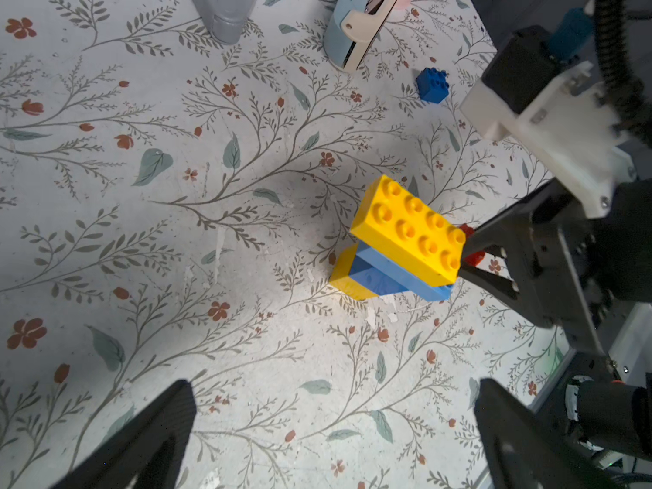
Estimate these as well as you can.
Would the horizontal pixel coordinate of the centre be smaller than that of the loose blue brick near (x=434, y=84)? Yes
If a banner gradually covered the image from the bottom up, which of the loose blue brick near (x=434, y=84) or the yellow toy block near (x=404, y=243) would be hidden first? The yellow toy block
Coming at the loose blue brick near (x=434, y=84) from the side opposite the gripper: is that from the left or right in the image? Right
